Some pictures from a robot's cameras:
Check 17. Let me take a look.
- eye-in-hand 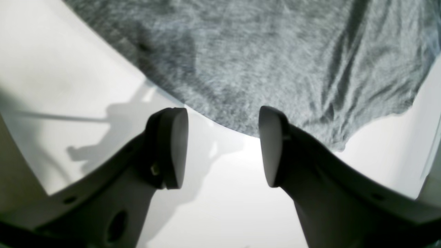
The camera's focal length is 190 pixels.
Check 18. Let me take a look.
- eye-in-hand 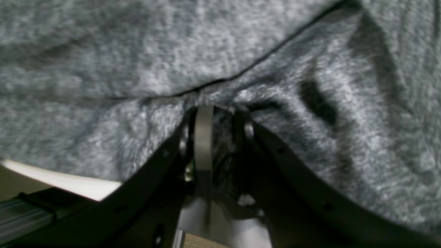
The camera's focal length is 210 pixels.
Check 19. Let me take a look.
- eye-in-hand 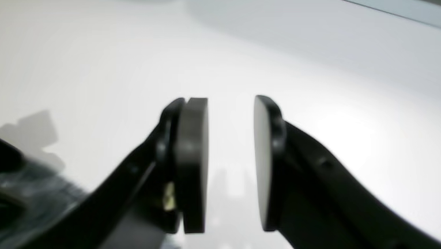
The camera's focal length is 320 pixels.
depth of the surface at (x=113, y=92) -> The surface at (x=113, y=92) has a depth from the camera of 394 mm.
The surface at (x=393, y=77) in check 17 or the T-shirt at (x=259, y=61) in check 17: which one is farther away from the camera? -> Seen from the camera, of the surface at (x=393, y=77) in check 17 and the T-shirt at (x=259, y=61) in check 17 the further one is the surface at (x=393, y=77) in check 17.
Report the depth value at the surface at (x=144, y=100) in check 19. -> The range from the camera to the surface at (x=144, y=100) in check 19 is 395 mm.
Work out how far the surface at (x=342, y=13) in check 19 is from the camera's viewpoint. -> Relative to the camera, the surface at (x=342, y=13) in check 19 sits at a depth of 527 mm.
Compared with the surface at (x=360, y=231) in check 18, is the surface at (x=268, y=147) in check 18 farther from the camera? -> yep
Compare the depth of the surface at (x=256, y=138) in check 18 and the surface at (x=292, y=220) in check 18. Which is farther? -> When the surface at (x=256, y=138) in check 18 and the surface at (x=292, y=220) in check 18 are compared by camera distance, the farther is the surface at (x=256, y=138) in check 18.
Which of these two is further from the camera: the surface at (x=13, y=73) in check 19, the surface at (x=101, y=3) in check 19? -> Between the surface at (x=101, y=3) in check 19 and the surface at (x=13, y=73) in check 19, the one that lies farther from the camera is the surface at (x=101, y=3) in check 19.
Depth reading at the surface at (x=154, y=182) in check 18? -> Along the camera's viewing axis, the surface at (x=154, y=182) in check 18 is 65 mm out.
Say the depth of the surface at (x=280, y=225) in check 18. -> By my estimate, the surface at (x=280, y=225) in check 18 is 70 mm from the camera.
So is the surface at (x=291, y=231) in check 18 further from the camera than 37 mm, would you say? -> yep
